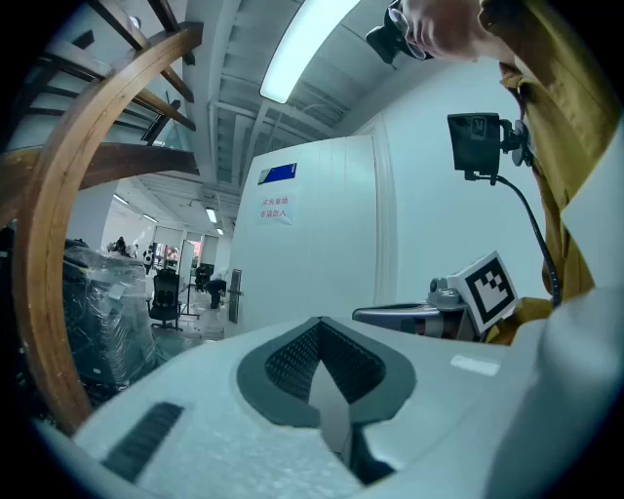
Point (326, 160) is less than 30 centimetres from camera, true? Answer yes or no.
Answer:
no
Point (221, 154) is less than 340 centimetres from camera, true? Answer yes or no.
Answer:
yes
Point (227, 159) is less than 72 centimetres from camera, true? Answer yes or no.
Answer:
no
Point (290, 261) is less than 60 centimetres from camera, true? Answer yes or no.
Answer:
no
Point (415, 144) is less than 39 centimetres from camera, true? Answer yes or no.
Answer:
no
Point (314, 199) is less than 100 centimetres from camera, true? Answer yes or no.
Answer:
yes
